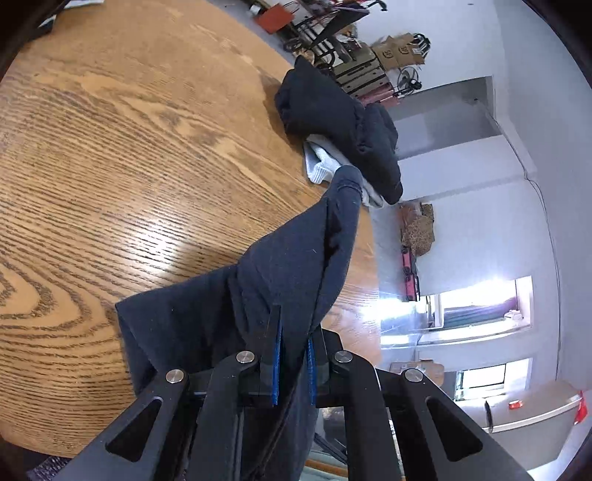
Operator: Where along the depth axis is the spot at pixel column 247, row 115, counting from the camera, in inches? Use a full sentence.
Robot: The range from the camera to the spot at pixel column 247, row 115 is 10.3 in.
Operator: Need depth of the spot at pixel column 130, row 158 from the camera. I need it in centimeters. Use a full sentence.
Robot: The spot at pixel column 130, row 158 lies at roughly 13.7 cm from the camera.
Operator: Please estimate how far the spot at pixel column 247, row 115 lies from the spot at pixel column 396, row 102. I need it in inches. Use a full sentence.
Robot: A string stretched from the spot at pixel column 247, row 115 to the spot at pixel column 396, row 102 would measure 110.2 in.
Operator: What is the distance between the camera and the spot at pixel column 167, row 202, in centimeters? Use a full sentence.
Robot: The distance between the lens and the spot at pixel column 167, row 202 is 16.3 cm.
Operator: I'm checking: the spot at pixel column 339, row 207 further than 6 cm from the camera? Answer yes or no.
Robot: Yes.
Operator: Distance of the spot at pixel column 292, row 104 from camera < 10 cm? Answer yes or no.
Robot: No.
